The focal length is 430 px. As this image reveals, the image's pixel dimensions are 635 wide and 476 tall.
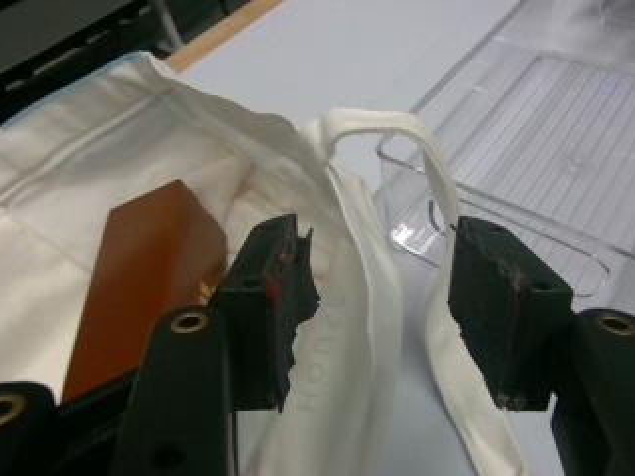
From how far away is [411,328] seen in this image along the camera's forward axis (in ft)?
0.79

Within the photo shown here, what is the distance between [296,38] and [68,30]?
166.9 centimetres

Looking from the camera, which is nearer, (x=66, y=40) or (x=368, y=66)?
(x=368, y=66)

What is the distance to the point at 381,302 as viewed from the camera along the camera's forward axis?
6.84 inches

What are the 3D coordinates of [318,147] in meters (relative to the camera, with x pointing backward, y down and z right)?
(-0.169, -0.035, 0.001)

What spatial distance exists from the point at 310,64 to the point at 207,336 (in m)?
0.41

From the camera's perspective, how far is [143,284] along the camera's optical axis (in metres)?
0.20

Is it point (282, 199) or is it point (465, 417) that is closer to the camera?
point (465, 417)

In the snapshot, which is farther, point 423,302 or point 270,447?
point 423,302

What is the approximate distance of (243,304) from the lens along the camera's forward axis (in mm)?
75

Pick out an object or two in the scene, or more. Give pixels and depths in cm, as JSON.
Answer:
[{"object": "strap", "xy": [433, 187], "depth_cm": 18.2}, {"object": "brown box", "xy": [139, 268], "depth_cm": 21.2}]

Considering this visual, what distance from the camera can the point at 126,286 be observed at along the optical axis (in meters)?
0.21

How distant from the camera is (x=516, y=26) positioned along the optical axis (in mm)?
413

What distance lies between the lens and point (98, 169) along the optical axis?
0.28m

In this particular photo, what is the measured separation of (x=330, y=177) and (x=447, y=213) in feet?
0.18

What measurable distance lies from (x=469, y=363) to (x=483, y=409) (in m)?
0.02

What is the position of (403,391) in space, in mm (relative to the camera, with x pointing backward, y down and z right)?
(-221, 80, 45)

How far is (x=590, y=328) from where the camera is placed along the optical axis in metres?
0.07
